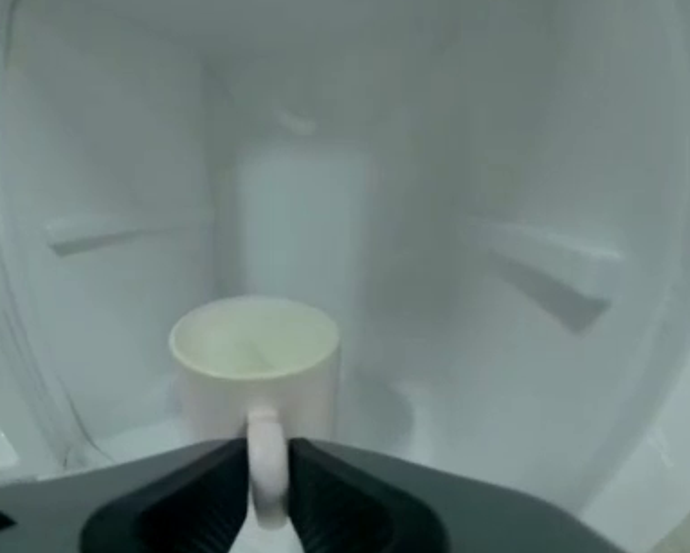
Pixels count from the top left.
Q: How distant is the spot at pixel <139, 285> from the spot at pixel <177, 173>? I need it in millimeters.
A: 91 millimeters.
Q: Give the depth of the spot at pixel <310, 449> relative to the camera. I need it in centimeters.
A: 9.0 centimeters.
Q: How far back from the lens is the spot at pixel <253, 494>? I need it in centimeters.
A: 8.3 centimeters.
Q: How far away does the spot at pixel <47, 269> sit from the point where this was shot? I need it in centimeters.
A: 9.2 centimeters.
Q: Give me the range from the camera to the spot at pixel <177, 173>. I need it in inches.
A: 6.9 inches.
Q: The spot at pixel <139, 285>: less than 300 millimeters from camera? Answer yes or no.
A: Yes.
